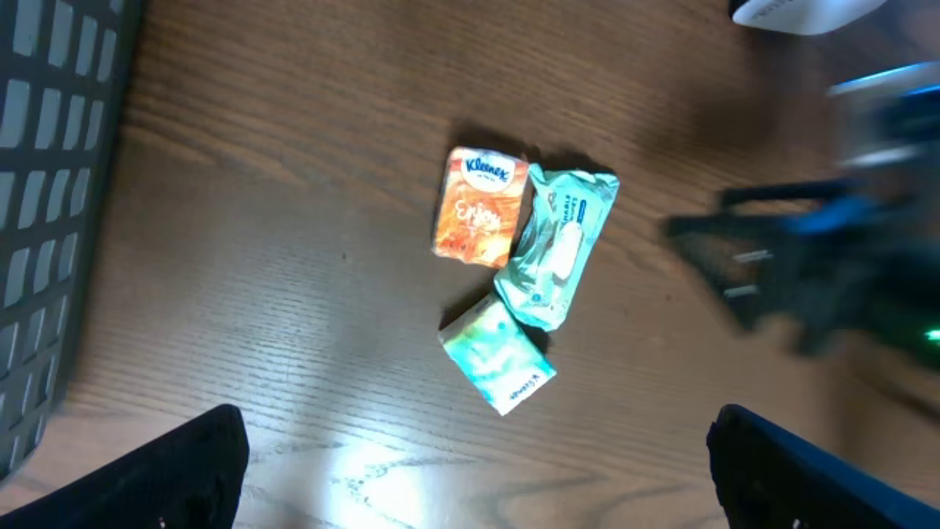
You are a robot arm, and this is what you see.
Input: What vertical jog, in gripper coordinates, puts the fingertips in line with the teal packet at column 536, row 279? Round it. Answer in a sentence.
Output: The up/down offset of the teal packet at column 536, row 279 from the tool axis, in gripper coordinates, is 3 inches down.
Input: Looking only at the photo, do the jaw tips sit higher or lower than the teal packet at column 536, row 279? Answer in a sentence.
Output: In the photo, the jaw tips appear lower than the teal packet at column 536, row 279.
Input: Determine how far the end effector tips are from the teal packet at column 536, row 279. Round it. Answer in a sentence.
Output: Right now, the teal packet at column 536, row 279 is 9 inches from the gripper tips.
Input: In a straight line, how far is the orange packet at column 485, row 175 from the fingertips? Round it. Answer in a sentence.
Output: The Euclidean distance from the gripper fingertips to the orange packet at column 485, row 175 is 9 inches.
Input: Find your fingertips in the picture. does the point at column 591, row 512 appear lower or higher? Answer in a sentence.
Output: The point at column 591, row 512 is lower in the picture.
